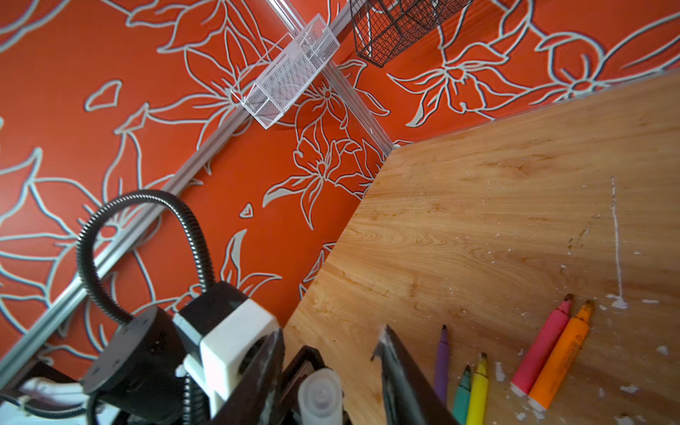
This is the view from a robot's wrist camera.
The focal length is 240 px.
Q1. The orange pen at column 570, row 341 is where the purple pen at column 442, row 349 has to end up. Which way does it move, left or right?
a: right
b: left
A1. a

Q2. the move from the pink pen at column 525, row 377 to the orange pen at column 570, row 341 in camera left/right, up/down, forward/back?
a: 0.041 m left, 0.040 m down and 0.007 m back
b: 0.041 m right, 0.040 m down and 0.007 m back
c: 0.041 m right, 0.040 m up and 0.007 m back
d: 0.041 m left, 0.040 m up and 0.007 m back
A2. c

